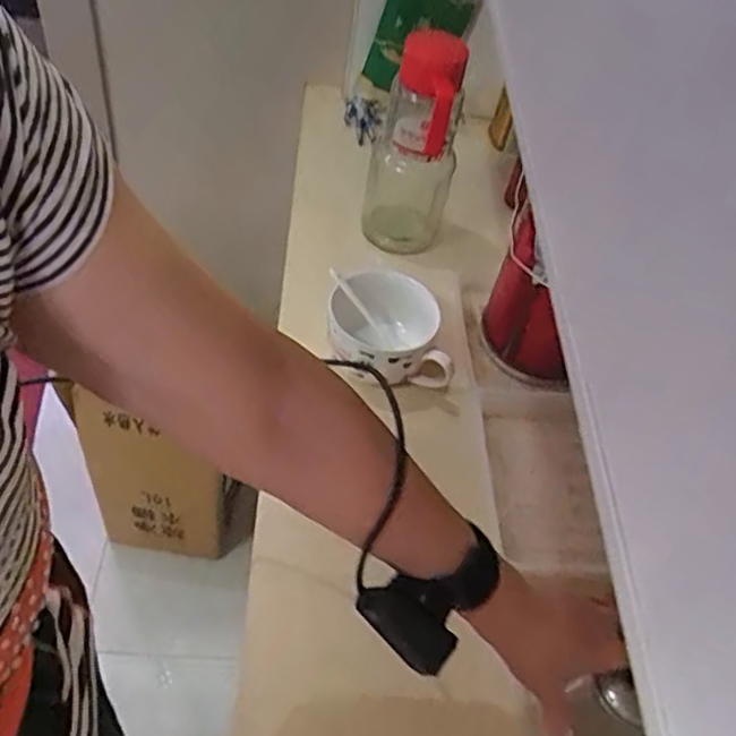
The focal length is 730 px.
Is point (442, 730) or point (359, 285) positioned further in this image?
point (359, 285)

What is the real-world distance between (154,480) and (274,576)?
2.117 feet

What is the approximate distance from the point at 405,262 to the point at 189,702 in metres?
0.886

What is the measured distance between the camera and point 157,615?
4.528 ft

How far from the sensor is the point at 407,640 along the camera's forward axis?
0.482m

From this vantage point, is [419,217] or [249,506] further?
[249,506]

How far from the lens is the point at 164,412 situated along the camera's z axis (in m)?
0.364

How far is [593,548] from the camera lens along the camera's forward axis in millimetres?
736

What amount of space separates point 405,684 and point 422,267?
522 millimetres

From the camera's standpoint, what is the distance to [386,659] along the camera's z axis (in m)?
0.634

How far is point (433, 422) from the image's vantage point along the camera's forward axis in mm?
816

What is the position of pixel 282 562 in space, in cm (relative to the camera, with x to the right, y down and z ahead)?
(-8.1, 18.5, 69.3)

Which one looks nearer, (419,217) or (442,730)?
(442,730)

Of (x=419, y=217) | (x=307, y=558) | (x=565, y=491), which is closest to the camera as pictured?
(x=307, y=558)

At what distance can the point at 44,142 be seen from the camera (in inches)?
9.87

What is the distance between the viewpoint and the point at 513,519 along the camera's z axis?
0.783 m

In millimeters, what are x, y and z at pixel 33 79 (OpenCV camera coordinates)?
(-114, -98, 247)

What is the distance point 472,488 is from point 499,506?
51mm

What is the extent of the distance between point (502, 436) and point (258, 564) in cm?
30.7

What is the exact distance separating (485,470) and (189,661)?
83.6 cm

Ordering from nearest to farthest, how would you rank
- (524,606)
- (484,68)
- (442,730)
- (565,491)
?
(524,606) < (442,730) < (565,491) < (484,68)

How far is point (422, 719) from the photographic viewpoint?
0.600 m

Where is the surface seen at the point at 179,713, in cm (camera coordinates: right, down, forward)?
(-33.2, 60.8, 127.8)
